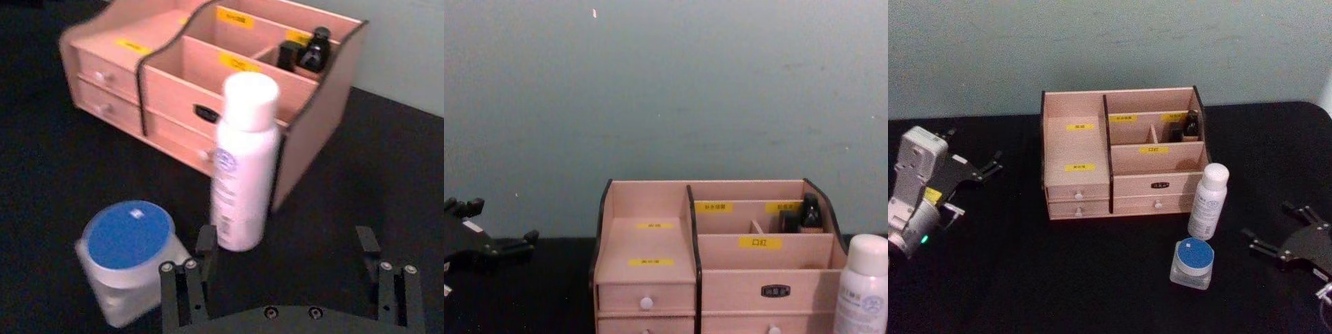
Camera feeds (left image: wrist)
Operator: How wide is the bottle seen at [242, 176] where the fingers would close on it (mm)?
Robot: about 44 mm
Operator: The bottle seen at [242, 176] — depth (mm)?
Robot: about 231 mm
